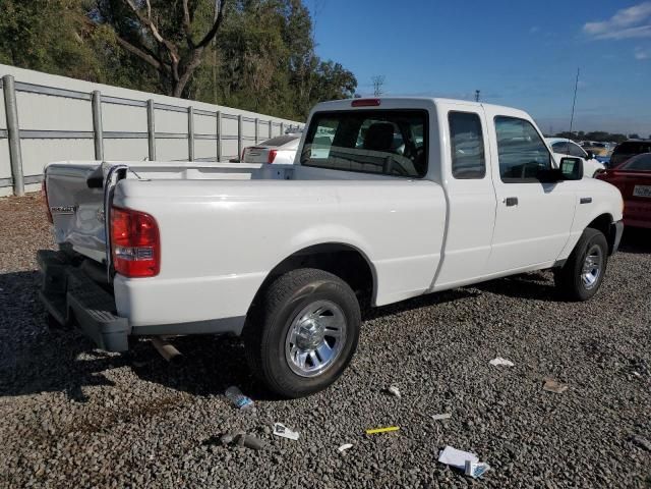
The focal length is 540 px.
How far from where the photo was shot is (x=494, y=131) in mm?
4512

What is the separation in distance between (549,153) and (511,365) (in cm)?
218

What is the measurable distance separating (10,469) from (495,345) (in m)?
3.49

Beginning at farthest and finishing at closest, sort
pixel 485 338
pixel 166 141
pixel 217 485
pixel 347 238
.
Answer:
pixel 166 141 > pixel 485 338 > pixel 347 238 > pixel 217 485

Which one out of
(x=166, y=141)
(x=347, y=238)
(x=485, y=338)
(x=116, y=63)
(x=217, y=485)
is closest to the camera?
(x=217, y=485)

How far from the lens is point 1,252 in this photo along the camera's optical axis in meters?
6.59

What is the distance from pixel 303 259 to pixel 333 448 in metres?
1.26

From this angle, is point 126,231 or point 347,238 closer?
point 126,231

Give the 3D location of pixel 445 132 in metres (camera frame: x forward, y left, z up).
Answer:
(4.11, -0.91, 0.85)

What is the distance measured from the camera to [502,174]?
454 centimetres

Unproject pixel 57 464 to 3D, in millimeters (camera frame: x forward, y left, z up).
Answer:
(2674, 1336, -1093)

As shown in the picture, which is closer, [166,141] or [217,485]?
[217,485]

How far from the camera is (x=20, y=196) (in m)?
10.2

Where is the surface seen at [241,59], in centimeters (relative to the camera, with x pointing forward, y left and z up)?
(4134, 647, 1423)

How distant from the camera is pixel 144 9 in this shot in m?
29.2

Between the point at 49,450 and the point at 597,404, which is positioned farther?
the point at 597,404

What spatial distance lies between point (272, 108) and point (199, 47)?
53.8ft

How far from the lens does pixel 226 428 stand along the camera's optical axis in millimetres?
3057

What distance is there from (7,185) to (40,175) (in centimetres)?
94

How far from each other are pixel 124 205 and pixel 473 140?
2.84 meters

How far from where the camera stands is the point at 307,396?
3453 millimetres

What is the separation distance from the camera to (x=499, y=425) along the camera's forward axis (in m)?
3.21

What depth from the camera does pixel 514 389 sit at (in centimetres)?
369
